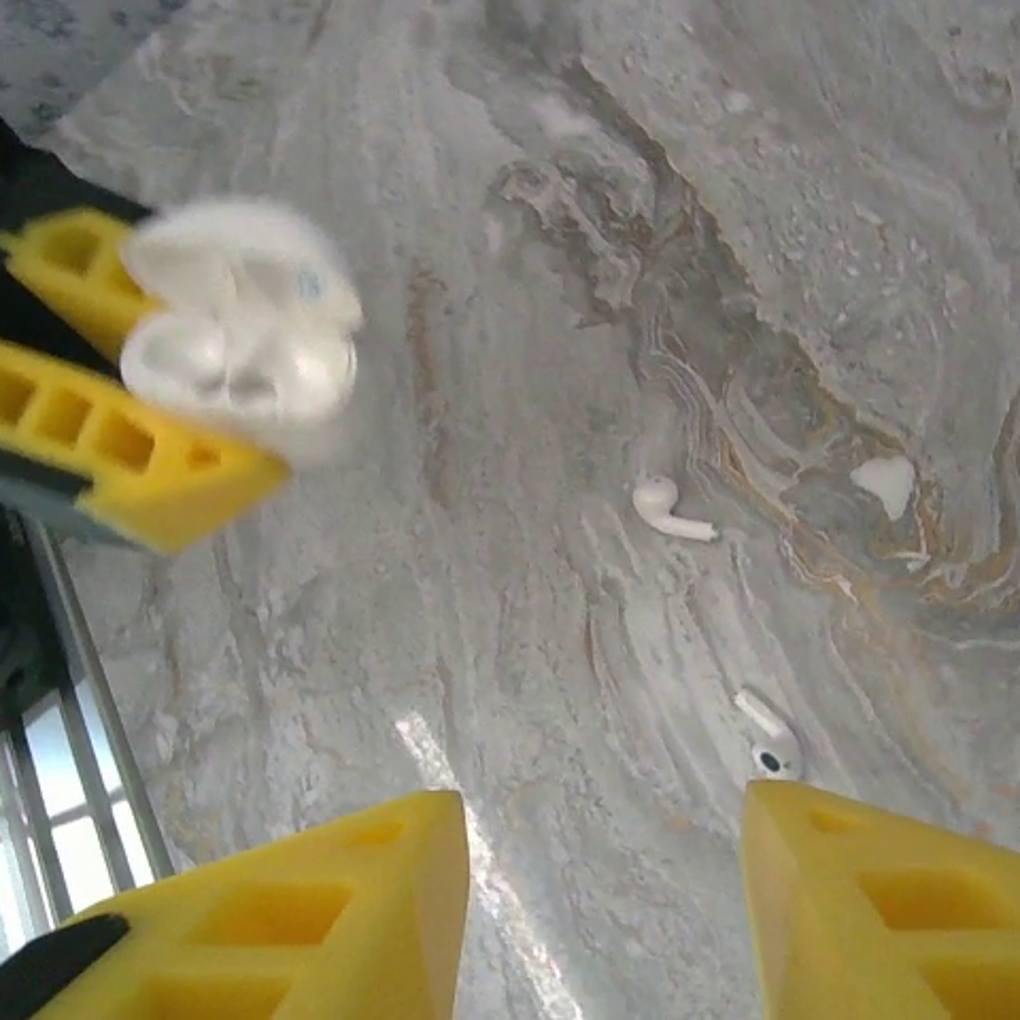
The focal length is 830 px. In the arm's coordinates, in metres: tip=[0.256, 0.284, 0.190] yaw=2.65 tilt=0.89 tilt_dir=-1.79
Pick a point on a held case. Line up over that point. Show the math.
Held case: pixel (243, 328)
Spot straight below the gripper: (789, 849)
Offset right in the image ≈ -0.078 m
Offset up in the image ≈ 0.094 m
Image right, in the arm's axes = (cos(yaw), sin(yaw)) = (cos(2.65), sin(2.65)) = (-0.882, 0.472)
Image up, in the arm's axes = (-sin(yaw), cos(yaw)) = (-0.472, -0.882)
Move = offset right · image right + offset up · image up = -0.078 · (-0.882, 0.472) + 0.094 · (-0.472, -0.882) = (0.024, -0.120) m
Goal = tip + move = (0.256, 0.284) + (0.024, -0.120) = (0.280, 0.164) m
Distance to move = √(0.024² + (-0.120)²) = 0.122 m
Already lined up (within 0.02 m)? 0.122 ≥ 0.02, so no
